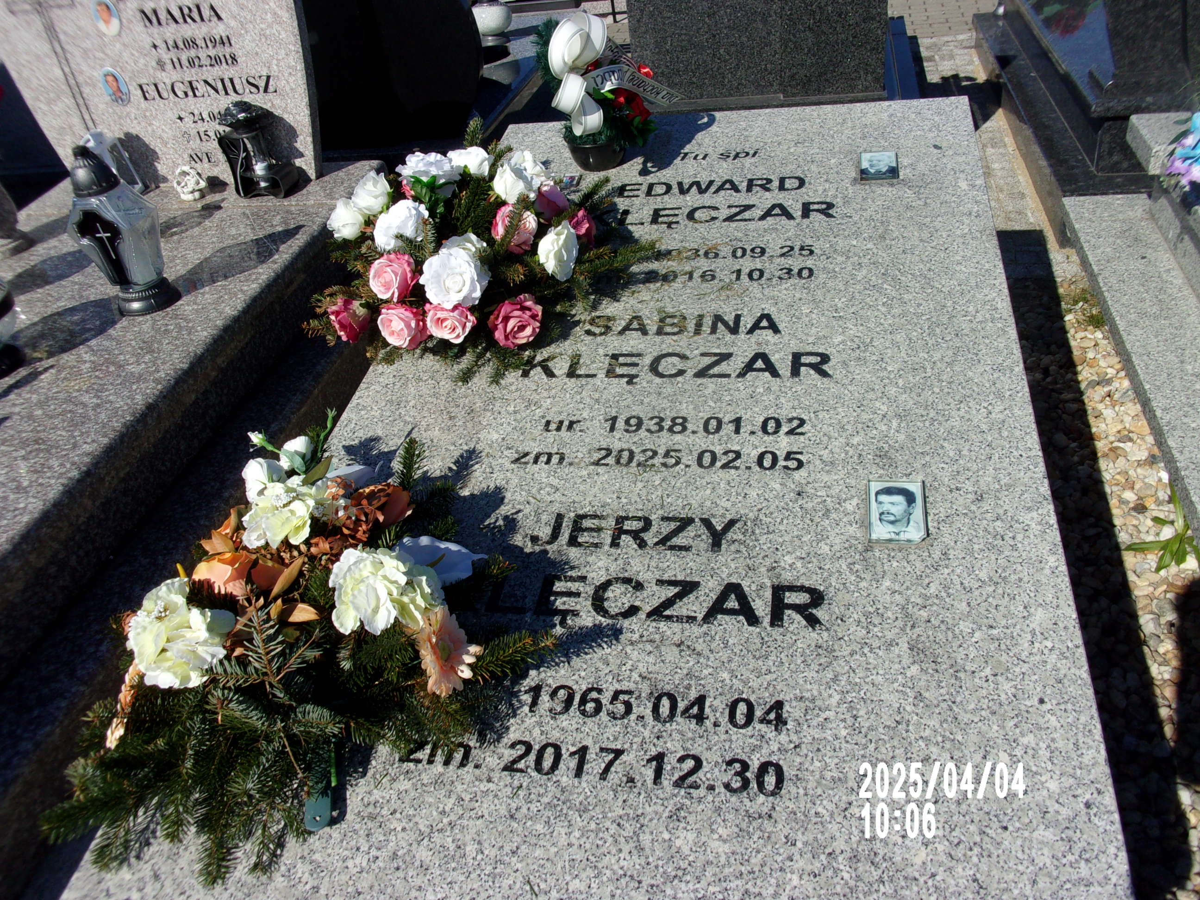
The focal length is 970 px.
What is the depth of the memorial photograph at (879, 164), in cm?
174.6
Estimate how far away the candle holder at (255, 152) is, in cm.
207.2
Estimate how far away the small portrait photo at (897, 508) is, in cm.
112.5
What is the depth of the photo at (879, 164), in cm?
174.6
